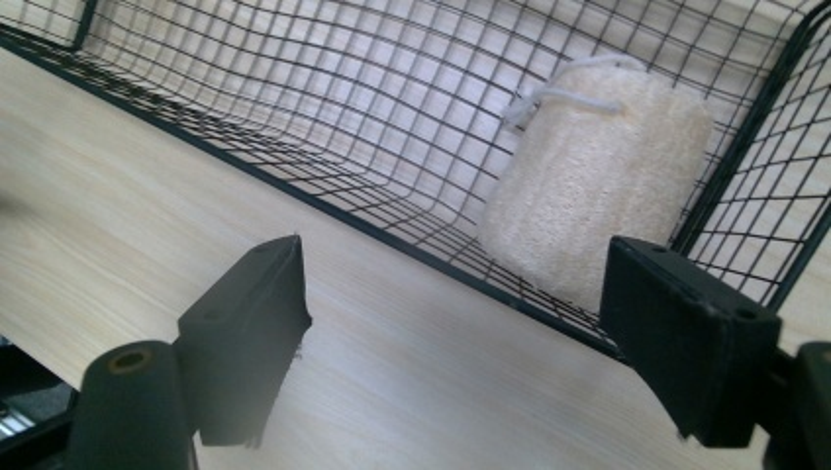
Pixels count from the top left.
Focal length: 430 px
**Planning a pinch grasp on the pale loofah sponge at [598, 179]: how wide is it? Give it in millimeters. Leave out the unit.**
57

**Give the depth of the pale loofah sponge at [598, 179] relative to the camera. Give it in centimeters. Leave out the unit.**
13.5

